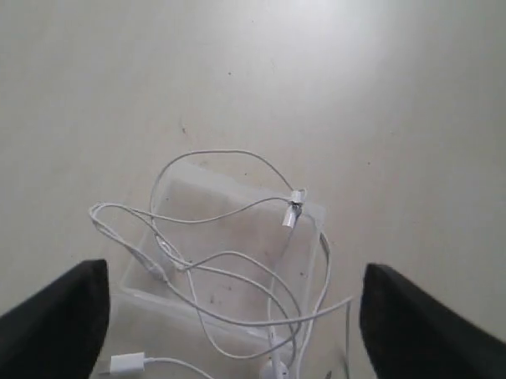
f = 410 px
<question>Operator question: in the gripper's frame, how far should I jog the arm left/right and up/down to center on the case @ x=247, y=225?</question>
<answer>The sideways and vertical offset from the gripper's axis to the case @ x=247, y=225 is 0.005 meters to the right and 0.056 meters down.</answer>
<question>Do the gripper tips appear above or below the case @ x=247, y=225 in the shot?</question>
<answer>In the shot, the gripper tips are below the case @ x=247, y=225.</answer>
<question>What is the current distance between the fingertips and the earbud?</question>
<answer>I'd put it at 0.144 meters.</answer>
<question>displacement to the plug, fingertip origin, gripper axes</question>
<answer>0.062 meters to the left, 0.105 meters down and 0.080 meters forward in the gripper frame.</answer>
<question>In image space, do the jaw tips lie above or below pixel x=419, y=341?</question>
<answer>In the photo, the jaw tips are above pixel x=419, y=341.</answer>
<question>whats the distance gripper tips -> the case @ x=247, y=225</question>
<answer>About 0.164 meters.</answer>
